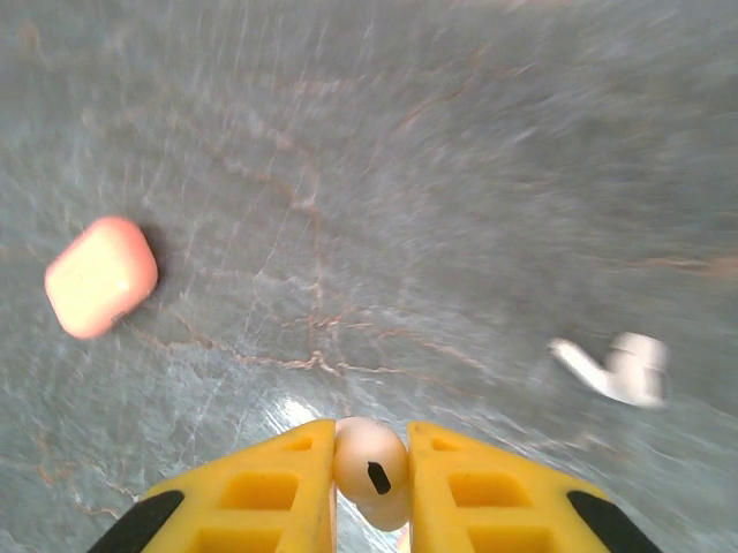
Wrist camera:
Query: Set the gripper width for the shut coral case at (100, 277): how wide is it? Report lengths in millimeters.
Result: Close to 58 millimeters.
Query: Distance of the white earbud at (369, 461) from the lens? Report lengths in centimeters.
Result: I'd say 8.2 centimeters.
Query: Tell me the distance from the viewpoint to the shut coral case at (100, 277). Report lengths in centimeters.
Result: It's 21.1 centimeters away.
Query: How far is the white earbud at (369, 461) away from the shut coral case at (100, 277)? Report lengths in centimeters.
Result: Somewhere around 18.4 centimeters.
